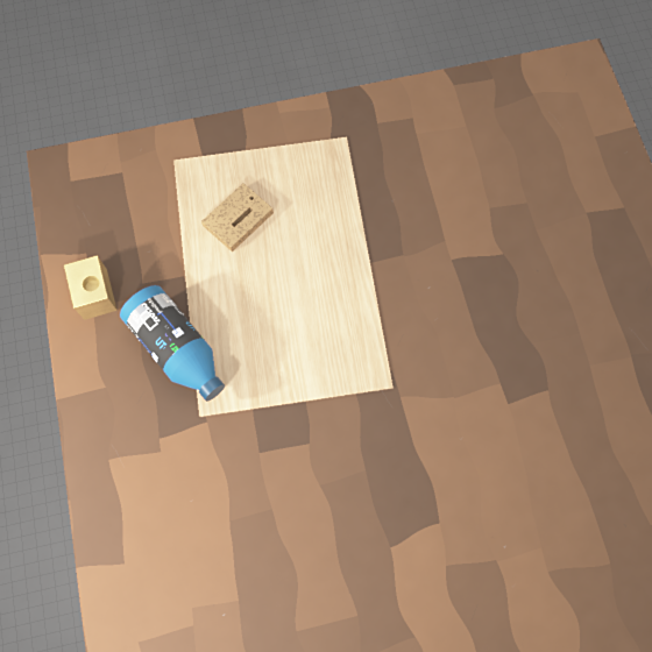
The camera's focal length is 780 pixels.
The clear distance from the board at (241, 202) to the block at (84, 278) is 14 cm.
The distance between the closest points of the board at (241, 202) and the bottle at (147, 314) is 10 cm.
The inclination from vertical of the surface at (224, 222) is 90°.
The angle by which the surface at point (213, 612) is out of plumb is 90°.
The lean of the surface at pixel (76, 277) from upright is 89°.
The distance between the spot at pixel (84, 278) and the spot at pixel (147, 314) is 10 cm.
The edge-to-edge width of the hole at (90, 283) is 2 cm.
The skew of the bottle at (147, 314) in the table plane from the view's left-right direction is 50°.
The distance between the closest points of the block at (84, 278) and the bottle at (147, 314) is 3 cm.
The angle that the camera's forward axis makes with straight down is 19°.
